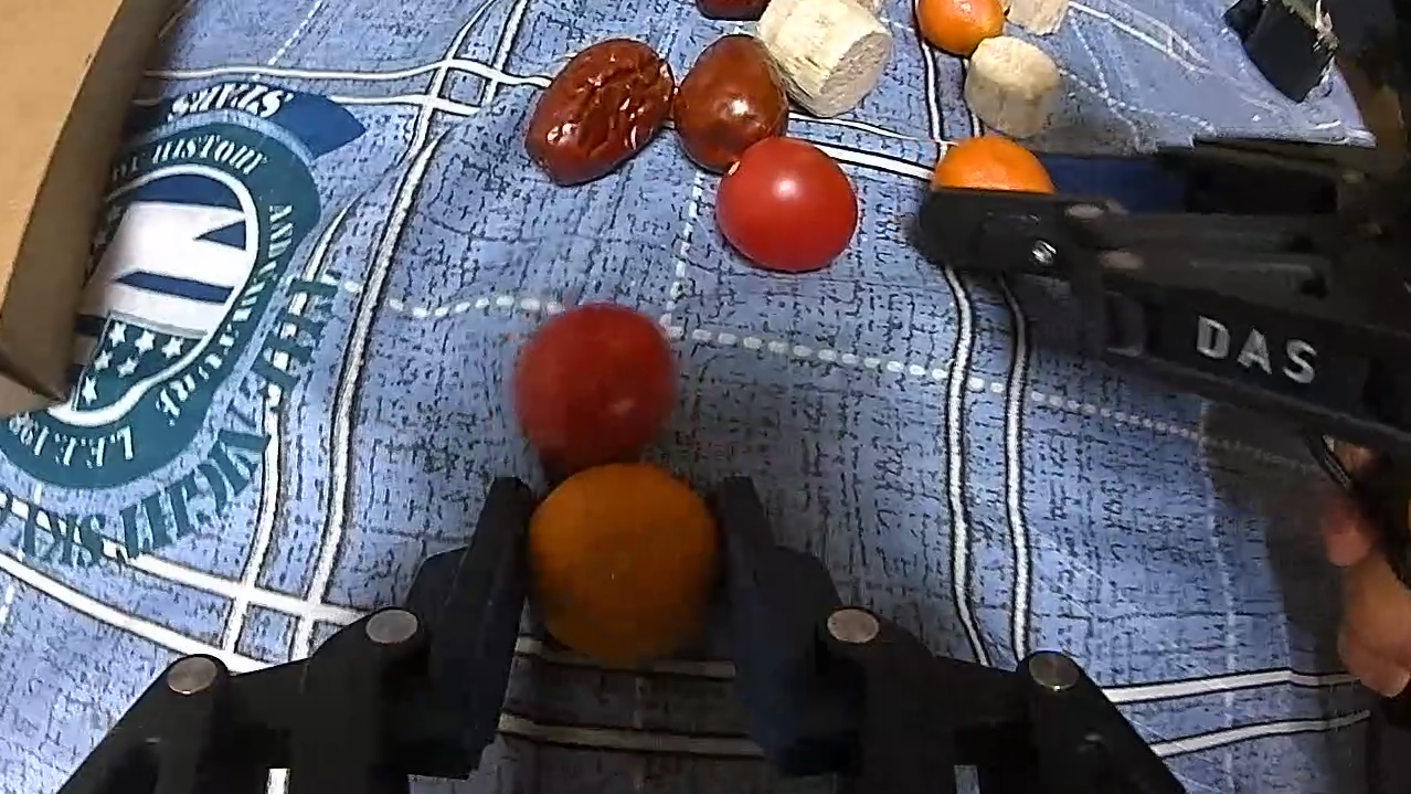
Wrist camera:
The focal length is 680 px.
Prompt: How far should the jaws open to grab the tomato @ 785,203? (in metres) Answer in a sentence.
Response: To fit around the tomato @ 785,203, the fingers should spread 0.031 m.

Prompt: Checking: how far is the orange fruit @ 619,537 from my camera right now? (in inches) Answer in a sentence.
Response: The orange fruit @ 619,537 appears at a camera distance of 4.0 in.

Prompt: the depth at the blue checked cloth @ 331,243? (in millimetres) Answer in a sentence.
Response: Along the camera's viewing axis, the blue checked cloth @ 331,243 is 146 mm out.

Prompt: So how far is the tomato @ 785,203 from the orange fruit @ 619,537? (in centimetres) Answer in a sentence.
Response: The tomato @ 785,203 and the orange fruit @ 619,537 sit about 8.0 cm from each other.

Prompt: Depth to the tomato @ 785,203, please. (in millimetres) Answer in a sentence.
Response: The tomato @ 785,203 sits 142 mm from the camera.

